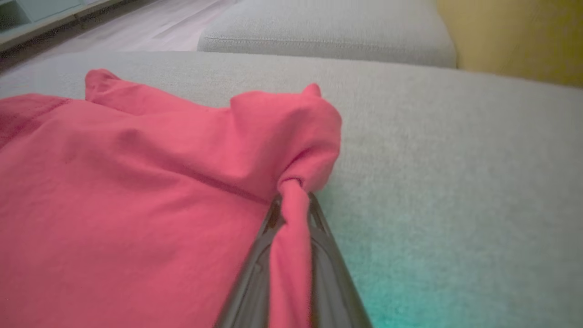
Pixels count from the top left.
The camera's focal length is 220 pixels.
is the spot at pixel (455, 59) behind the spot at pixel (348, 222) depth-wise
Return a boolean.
true
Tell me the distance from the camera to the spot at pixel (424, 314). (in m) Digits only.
0.093
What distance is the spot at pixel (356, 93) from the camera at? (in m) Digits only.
0.214
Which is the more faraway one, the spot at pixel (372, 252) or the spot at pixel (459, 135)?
spot at pixel (459, 135)
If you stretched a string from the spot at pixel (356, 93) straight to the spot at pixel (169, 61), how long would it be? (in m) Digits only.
0.247
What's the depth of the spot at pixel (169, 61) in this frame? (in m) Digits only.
0.291
